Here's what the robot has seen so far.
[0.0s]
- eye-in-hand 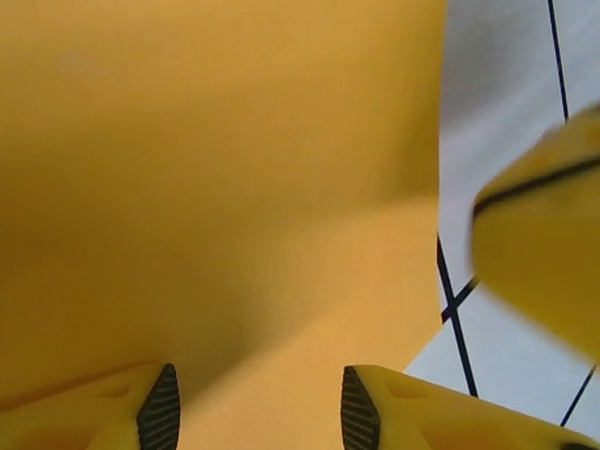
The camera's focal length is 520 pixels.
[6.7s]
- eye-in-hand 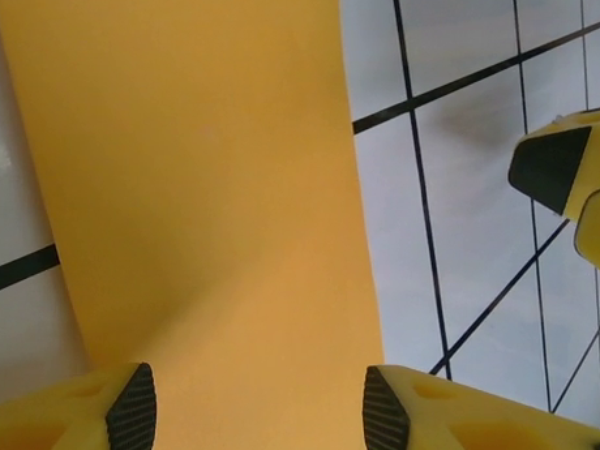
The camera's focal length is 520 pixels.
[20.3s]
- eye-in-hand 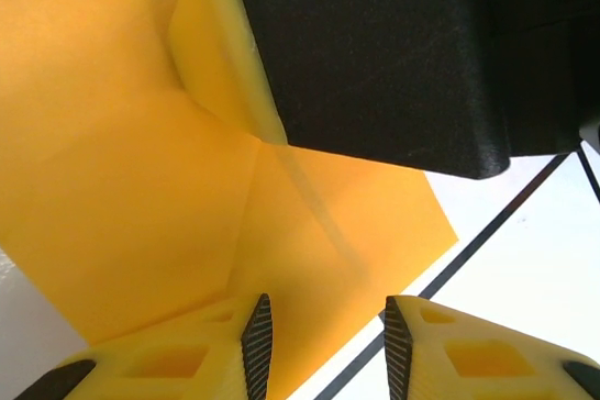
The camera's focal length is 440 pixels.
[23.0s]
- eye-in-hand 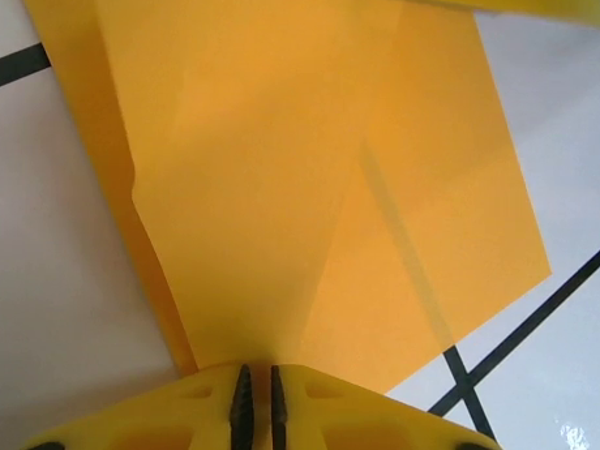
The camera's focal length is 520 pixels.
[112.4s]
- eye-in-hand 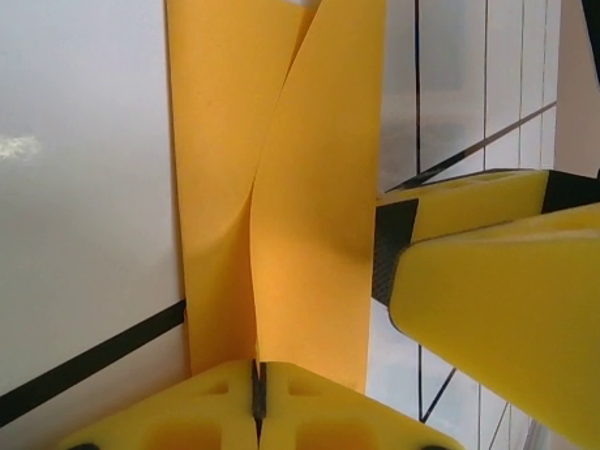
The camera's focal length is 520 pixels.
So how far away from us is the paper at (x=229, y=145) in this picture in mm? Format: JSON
{"estimate_mm": 92}
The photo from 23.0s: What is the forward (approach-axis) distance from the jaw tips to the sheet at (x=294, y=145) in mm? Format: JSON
{"estimate_mm": 21}
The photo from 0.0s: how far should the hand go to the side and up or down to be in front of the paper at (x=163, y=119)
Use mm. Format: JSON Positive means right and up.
{"right_mm": -17, "up_mm": 45}
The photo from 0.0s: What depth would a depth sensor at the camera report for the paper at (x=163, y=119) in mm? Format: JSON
{"estimate_mm": 88}
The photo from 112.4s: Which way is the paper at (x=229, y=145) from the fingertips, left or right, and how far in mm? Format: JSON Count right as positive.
{"right_mm": -5}
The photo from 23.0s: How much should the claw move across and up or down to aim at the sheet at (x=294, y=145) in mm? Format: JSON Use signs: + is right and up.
{"right_mm": 6, "up_mm": 39}
